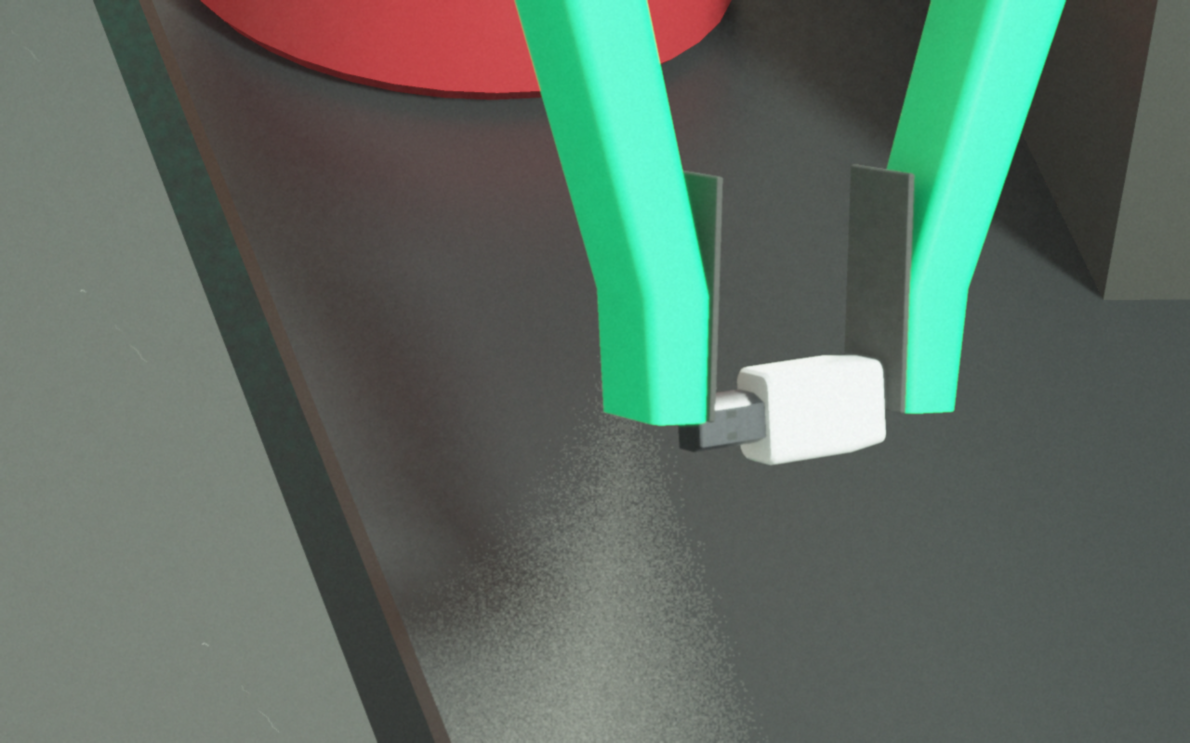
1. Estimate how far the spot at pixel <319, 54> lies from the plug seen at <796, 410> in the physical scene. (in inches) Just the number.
10.7
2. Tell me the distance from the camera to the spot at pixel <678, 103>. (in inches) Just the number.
40.2
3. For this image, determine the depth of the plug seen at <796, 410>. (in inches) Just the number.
30.0
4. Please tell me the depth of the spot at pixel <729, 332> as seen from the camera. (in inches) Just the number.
37.2
